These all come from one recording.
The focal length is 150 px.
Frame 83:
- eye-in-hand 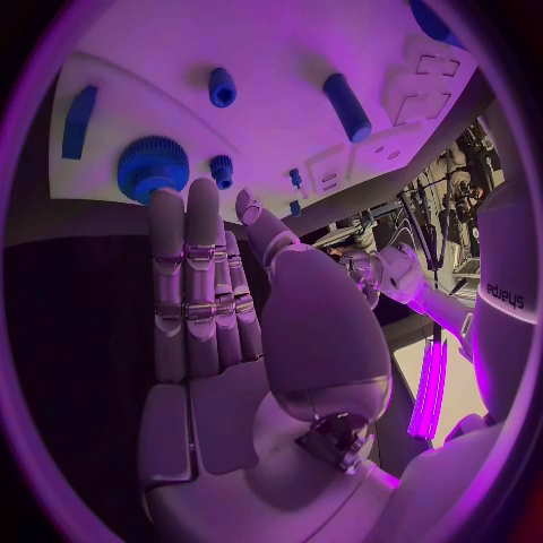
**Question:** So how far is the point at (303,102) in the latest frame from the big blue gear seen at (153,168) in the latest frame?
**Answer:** 12.1 cm

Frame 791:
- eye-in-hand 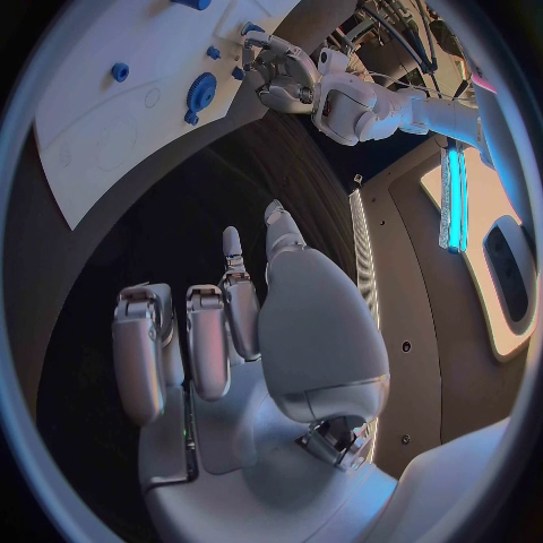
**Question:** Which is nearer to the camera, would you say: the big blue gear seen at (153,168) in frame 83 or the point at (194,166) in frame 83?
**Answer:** the big blue gear seen at (153,168) in frame 83

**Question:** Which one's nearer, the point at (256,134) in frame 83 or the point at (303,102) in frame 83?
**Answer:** the point at (303,102) in frame 83

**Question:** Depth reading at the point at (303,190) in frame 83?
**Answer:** 23.6 cm

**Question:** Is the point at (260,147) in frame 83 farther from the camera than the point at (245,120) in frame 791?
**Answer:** no

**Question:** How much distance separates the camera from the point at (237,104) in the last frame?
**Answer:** 33.5 cm

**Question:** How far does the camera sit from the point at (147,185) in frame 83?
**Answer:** 8.8 cm

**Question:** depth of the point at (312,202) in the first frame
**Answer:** 31.9 cm

